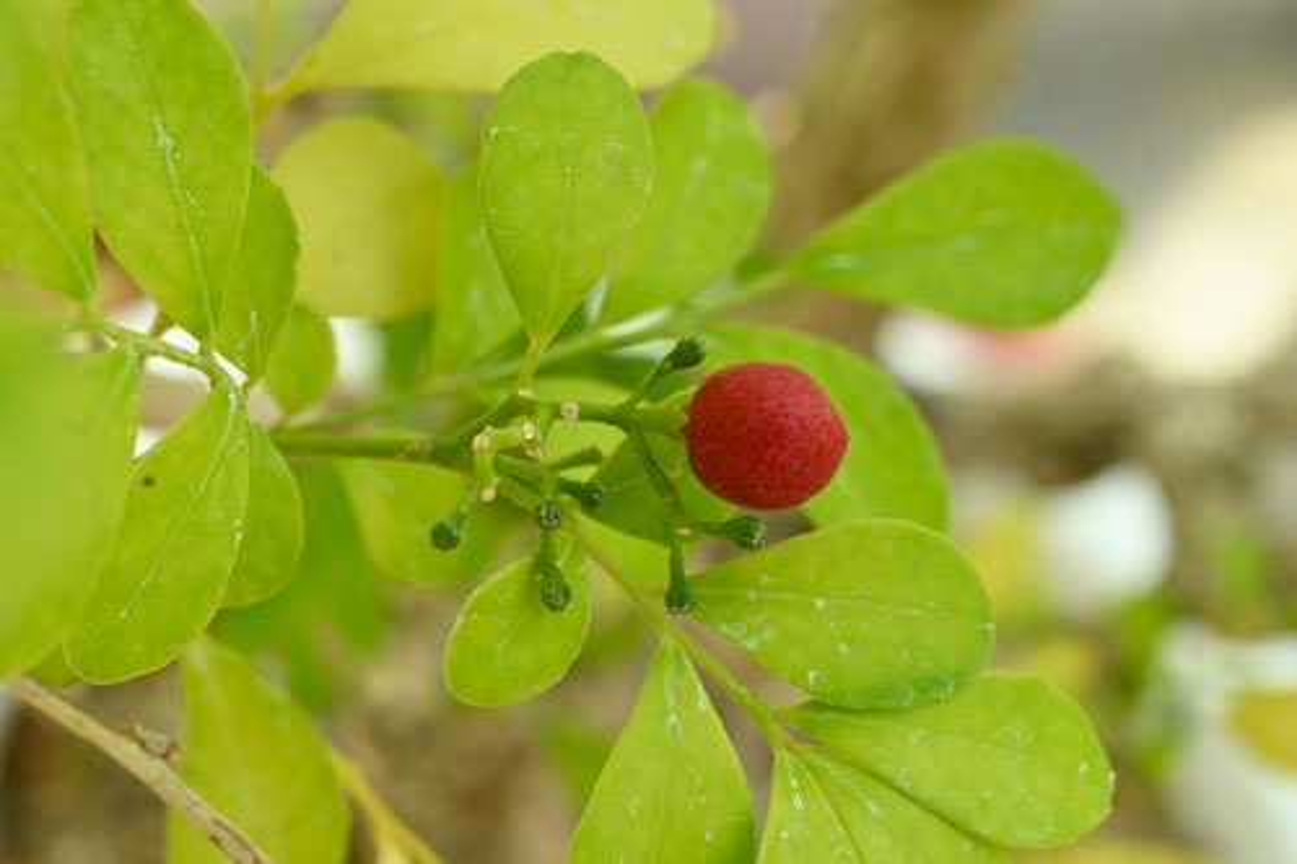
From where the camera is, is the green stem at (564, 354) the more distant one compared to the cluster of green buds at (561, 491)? Yes
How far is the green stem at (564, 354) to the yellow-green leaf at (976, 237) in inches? 1.3 inches or so.
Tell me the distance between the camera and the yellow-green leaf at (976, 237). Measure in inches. 6.5 inches from the camera.
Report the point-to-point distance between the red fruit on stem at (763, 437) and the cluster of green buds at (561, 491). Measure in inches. That's roughly 0.6 inches.
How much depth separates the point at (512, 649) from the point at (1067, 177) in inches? Something like 1.0 inches.
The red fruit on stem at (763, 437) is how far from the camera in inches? Its depth is about 5.1 inches.
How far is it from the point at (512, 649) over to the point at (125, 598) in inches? Roughly 1.0 inches in a straight line.
